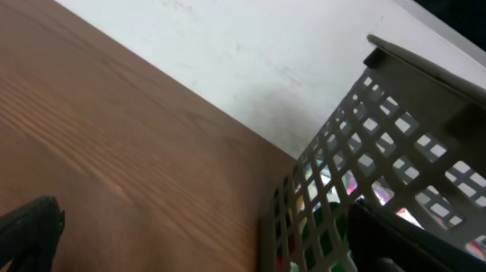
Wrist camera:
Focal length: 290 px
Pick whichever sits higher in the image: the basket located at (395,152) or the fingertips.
The basket located at (395,152) is higher in the image.
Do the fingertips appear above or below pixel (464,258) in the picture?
The fingertips appear above pixel (464,258) in the picture.
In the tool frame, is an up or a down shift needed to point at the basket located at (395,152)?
Go down.
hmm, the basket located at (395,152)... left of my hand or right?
Right, judging by the image.
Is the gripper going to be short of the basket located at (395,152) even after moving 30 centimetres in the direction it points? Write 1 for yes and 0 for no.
0
